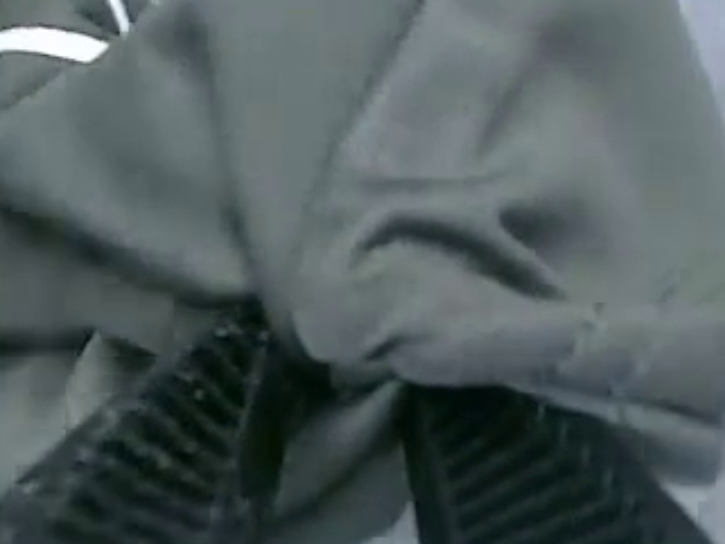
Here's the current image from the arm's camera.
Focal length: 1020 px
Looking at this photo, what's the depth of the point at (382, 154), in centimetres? 11.7 centimetres
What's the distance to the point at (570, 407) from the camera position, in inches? 4.3 inches
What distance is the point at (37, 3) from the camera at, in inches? 7.1 inches
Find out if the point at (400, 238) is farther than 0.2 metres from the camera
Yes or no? no
